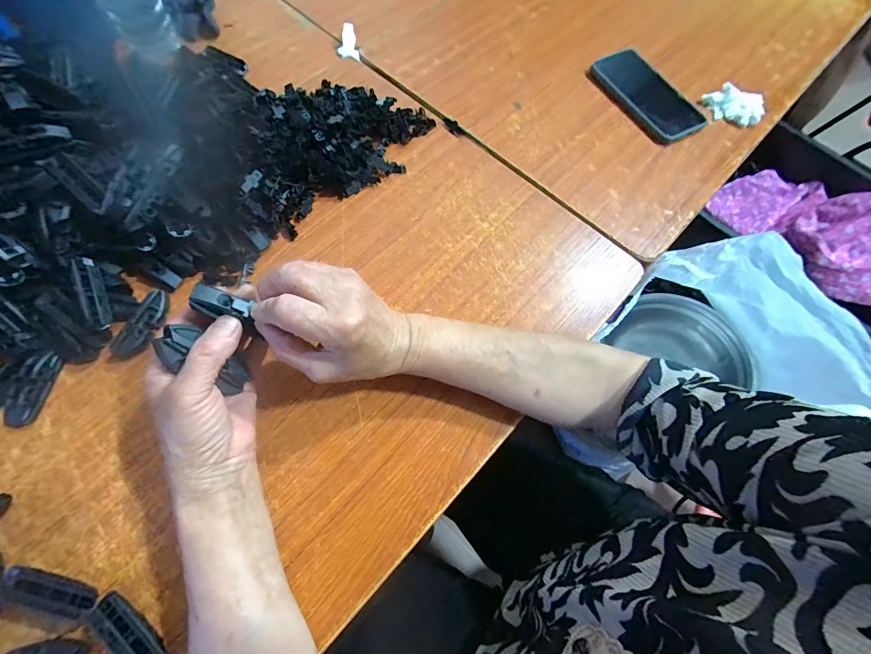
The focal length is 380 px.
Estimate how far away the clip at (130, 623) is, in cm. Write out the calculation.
Endpoints: (110, 591), (160, 653)
Actual span: about 5.9 cm
Apparent span = sqrt((160 - 110)^2 + (653 - 591)^2) = 80 px
Depth = focal length * actual span / apparent span = 380 * 5.9 / 80 = 28.0 cm
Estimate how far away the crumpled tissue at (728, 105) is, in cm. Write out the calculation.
Endpoints: (701, 95), (762, 118)
Actual span: about 8.7 cm
Apparent span = sqrt((762 - 701)^2 + (118 - 95)^2) = 65 px
Depth = focal length * actual span / apparent span = 380 * 8.7 / 65 = 50.9 cm
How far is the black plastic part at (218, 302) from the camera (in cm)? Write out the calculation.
Endpoints: (189, 296), (252, 311)
Actual span: about 4.8 cm
Apparent span = sqrt((252 - 189)^2 + (311 - 296)^2) = 65 px
Depth = focal length * actual span / apparent span = 380 * 4.8 / 65 = 28.1 cm
